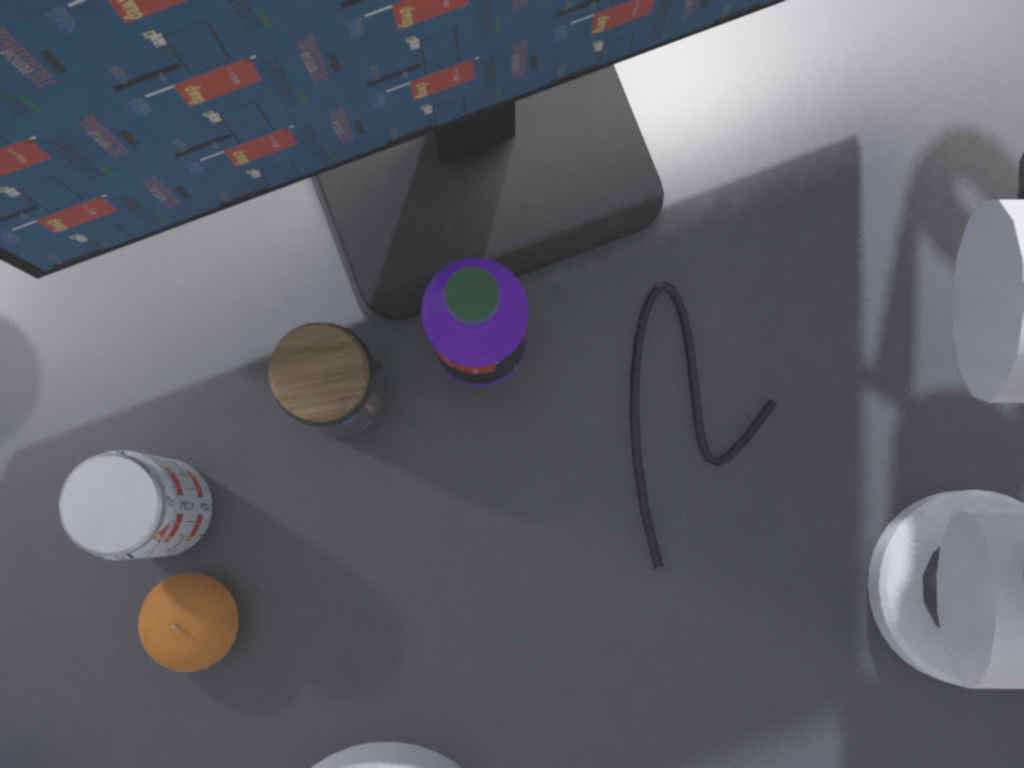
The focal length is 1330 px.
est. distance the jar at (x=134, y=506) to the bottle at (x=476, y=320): 9.1 in
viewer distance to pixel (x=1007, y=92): 36.4 in
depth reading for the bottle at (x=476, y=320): 28.4 in
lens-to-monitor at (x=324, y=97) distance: 26.7 in
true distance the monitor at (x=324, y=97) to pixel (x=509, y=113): 8.0 in
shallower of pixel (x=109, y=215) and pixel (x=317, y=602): pixel (x=109, y=215)
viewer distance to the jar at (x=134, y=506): 30.3 in
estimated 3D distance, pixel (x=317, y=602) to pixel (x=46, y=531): 7.4 in
